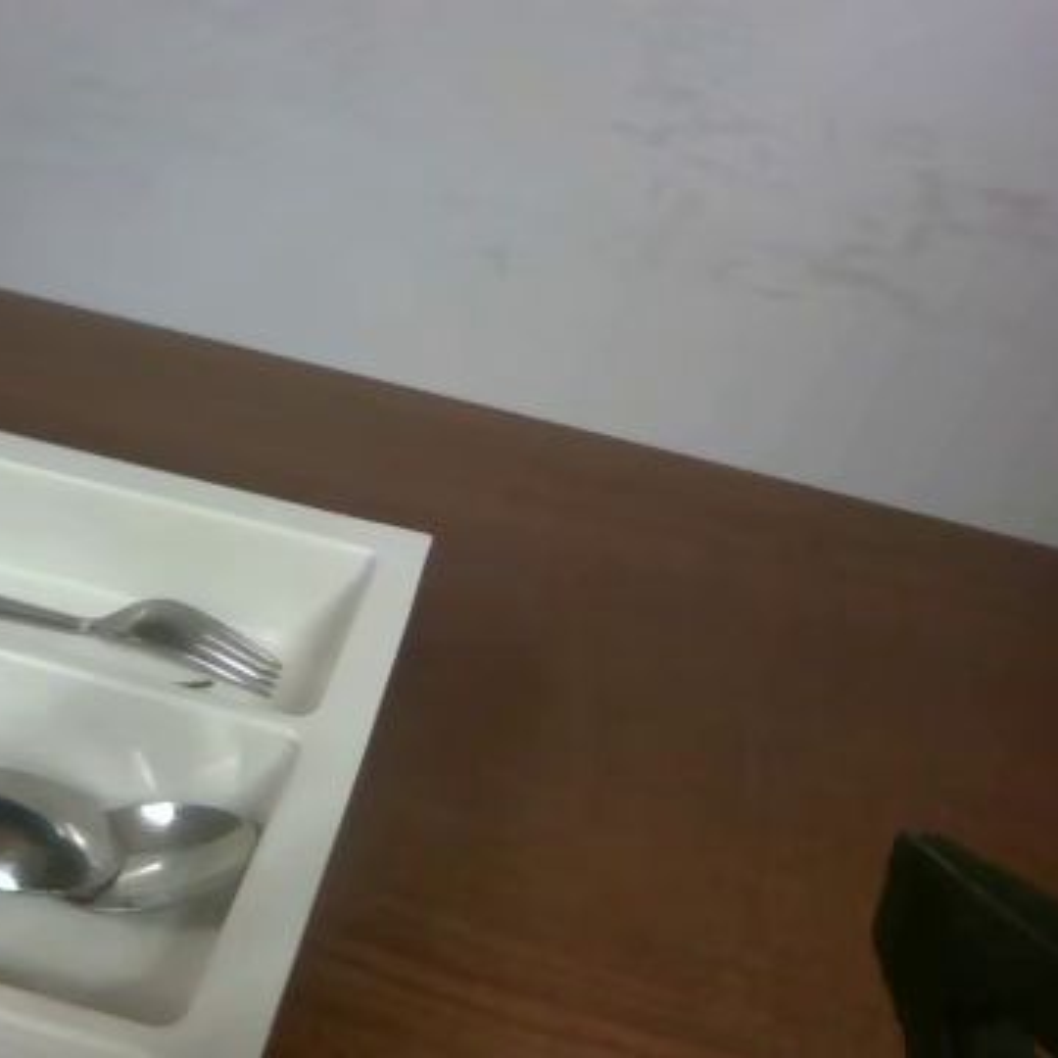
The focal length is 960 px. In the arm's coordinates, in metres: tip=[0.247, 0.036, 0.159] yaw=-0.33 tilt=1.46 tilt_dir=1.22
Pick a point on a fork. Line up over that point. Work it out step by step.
Fork: pixel (160, 627)
Where the gripper would land: below the image
Gap right in the image ≈ -0.073 m
Gap up in the image ≈ 0.230 m
Image right, in the arm's axes = (cos(yaw), sin(yaw)) = (cos(-0.33), sin(-0.33)) = (0.946, -0.324)
Image up, in the arm's axes = (-sin(yaw), cos(yaw)) = (0.324, 0.946)
Move = gap right × image right + gap up × image up = -0.073 × (0.946, -0.324) + 0.230 × (0.324, 0.946) = (0.005, 0.241) m
Target = tip + move = (0.247, 0.036) + (0.005, 0.241) = (0.252, 0.277) m
Distance to move = √(0.005² + 0.241²) = 0.241 m
Lined up before moving (within 0.02 m)? 0.241 ≥ 0.02, so no
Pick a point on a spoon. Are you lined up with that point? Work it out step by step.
Spoon: pixel (192, 841)
Where the gripper would land: below the image
Gap right in the image ≈ -0.042 m
Gap up in the image ≈ 0.134 m
Image right, in the arm's axes = (cos(yaw), sin(yaw)) = (cos(-0.33), sin(-0.33)) = (0.946, -0.324)
Image up, in the arm's axes = (-sin(yaw), cos(yaw)) = (0.324, 0.946)
Move = gap right × image right + gap up × image up = -0.042 × (0.946, -0.324) + 0.134 × (0.324, 0.946) = (0.004, 0.140) m
Target = tip + move = (0.247, 0.036) + (0.004, 0.140) = (0.251, 0.176) m
Distance to move = √(0.004² + 0.140²) = 0.140 m
Lined up (within 0.02 m)? 0.140 ≥ 0.02, so no
